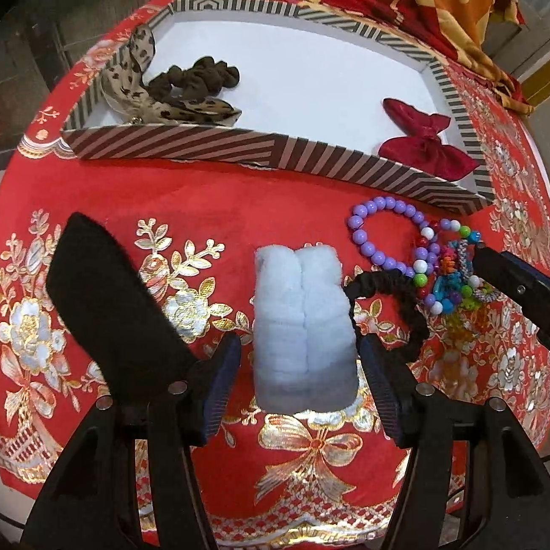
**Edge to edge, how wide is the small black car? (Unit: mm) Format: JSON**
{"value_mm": null}

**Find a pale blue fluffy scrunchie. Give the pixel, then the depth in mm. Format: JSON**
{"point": [303, 326], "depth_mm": 111}

